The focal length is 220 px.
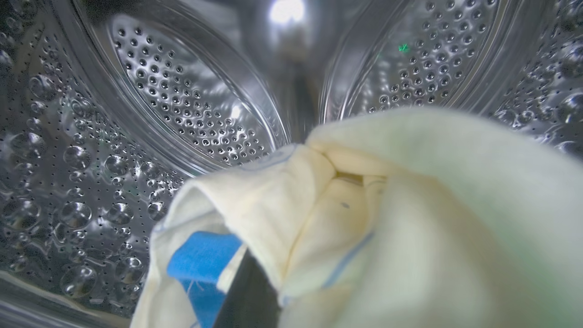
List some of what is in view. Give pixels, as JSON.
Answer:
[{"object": "blue cuff", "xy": [205, 258]}]

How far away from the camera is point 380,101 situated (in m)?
0.288
